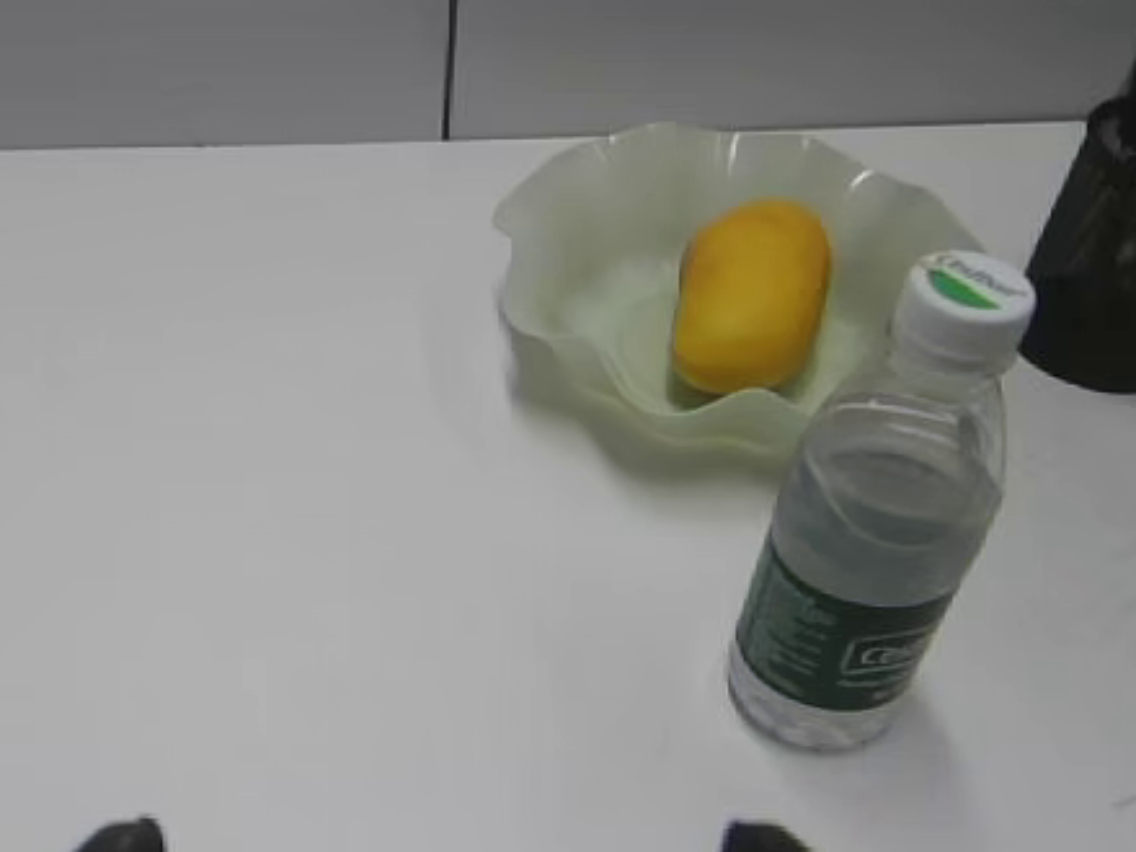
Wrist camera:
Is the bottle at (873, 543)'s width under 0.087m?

yes

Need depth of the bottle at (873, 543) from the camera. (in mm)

358mm

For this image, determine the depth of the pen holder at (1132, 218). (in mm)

519mm

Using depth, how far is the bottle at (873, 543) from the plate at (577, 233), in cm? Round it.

28cm

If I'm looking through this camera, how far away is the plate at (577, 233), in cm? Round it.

59cm

